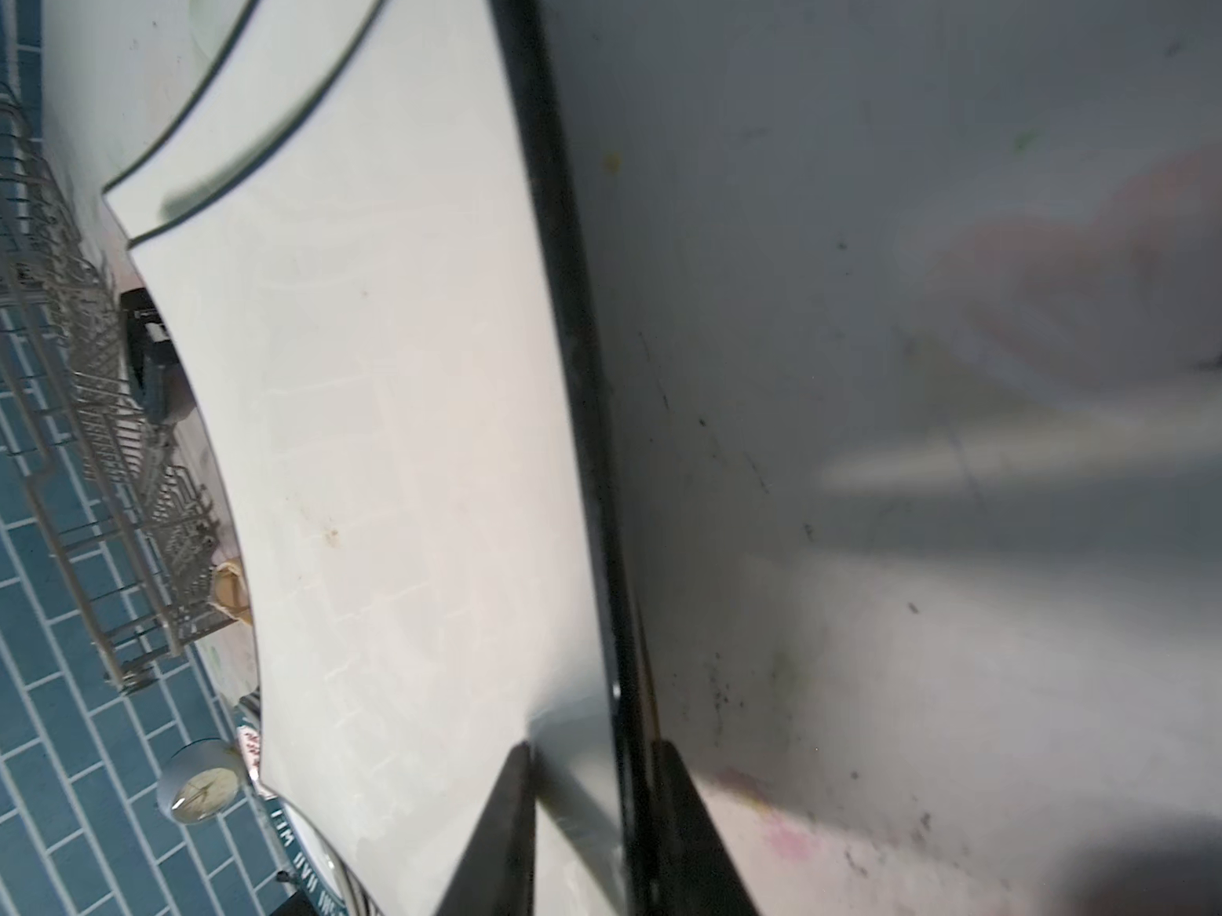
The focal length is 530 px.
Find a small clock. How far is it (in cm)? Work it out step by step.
Location: (203, 773)
Opposite edges: (178, 752), (221, 810)
Size in the image = √((221 - 178)² + (810 - 752)²) = 72 px
True size ≈ 9.0 cm
Distance from the camera = focal length × true size / size in the image = 530 × 9.0 / 72 = 66.2 cm
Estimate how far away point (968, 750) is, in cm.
10.3
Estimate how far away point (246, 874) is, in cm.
79.6
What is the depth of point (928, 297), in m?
0.087
